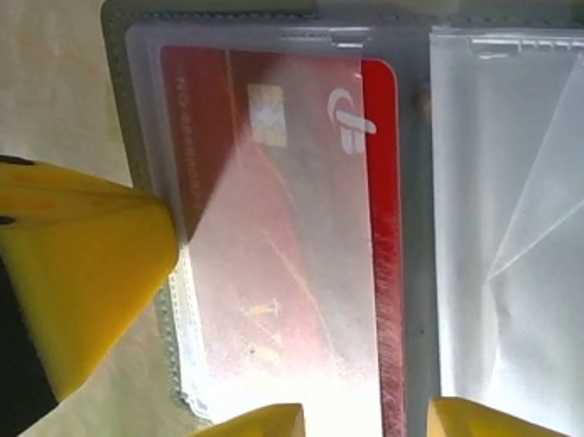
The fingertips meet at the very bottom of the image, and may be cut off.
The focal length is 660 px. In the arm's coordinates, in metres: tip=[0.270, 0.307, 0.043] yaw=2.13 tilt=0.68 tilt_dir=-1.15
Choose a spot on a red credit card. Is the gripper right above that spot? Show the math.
Red credit card: pixel (284, 135)
Where the gripper would land: (444, 360)
Offset right in the image ≈ -0.030 m
Offset up in the image ≈ 0.035 m
Image right, in the arm's axes = (cos(yaw), sin(yaw)) = (cos(2.13), sin(2.13)) = (-0.531, 0.848)
Image up, in the arm's axes = (-sin(yaw), cos(yaw)) = (-0.848, -0.531)
Move = offset right × image right + offset up × image up = -0.030 × (-0.531, 0.848) + 0.035 × (-0.848, -0.531) = (-0.014, -0.044) m
Target = tip + move = (0.270, 0.307) + (-0.014, -0.044) = (0.256, 0.263) m
Length of the move = √((-0.014)² + (-0.044)²) = 0.046 m
Lined up (within 0.02 m)? 0.046 ≥ 0.02, so no
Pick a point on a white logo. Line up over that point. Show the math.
White logo: pixel (343, 115)
Where the gripper would land: (444, 360)
Offset right in the image ≈ -0.017 m
Offset up in the image ≈ 0.040 m
Image right, in the arm's axes = (cos(yaw), sin(yaw)) = (cos(2.13), sin(2.13)) = (-0.531, 0.848)
Image up, in the arm's axes = (-sin(yaw), cos(yaw)) = (-0.848, -0.531)
Move = offset right × image right + offset up × image up = -0.017 × (-0.531, 0.848) + 0.040 × (-0.848, -0.531) = (-0.025, -0.036) m
Target = tip + move = (0.270, 0.307) + (-0.025, -0.036) = (0.245, 0.271) m
Length of the move = √((-0.025)² + (-0.036)²) = 0.044 m
Lined up already (within 0.02 m)? 0.044 ≥ 0.02, so no
